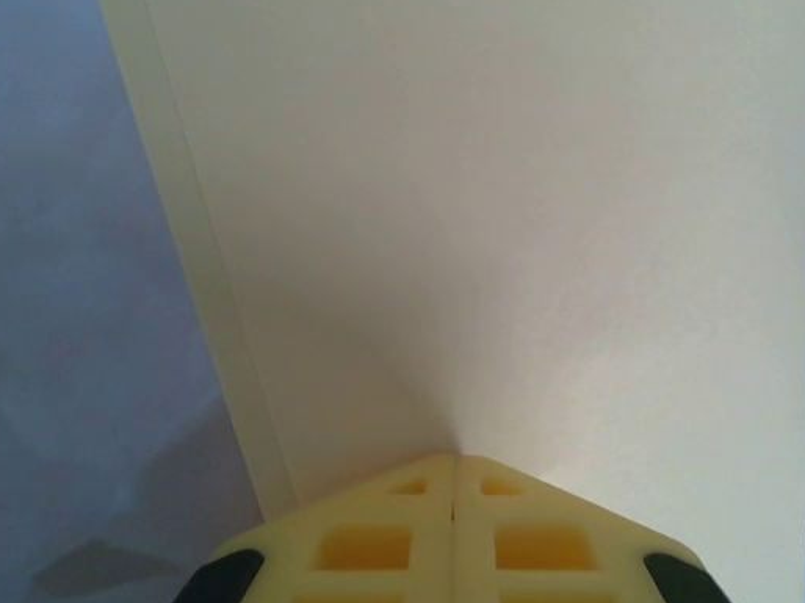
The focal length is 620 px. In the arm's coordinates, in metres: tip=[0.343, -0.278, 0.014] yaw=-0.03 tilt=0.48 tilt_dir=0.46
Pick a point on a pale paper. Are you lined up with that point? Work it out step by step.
Pale paper: at (478, 132)
Going straight down, the gripper lands at: (453, 486)
Gap right in the picture ≈ 0.002 m
Gap up in the picture ≈ 0.053 m
Picture right, in the arm's axes = (cos(yaw), sin(yaw)) = (cos(-0.03), sin(-0.03)) = (1.000, -0.030)
Picture up, in the arm's axes = (-sin(yaw), cos(yaw)) = (0.030, 1.000)
Move = gap right * picture right + gap up * picture up = 0.002 * (1.000, -0.030) + 0.053 * (0.030, 1.000) = (0.004, 0.053) m
New position = tip + move = (0.343, -0.278) + (0.004, 0.053) = (0.347, -0.225) m
Length of the move = sqrt(0.004^2 + 0.053^2) = 0.053 m
Lined up (within 0.02 m)? 0.053 >= 0.02, so no
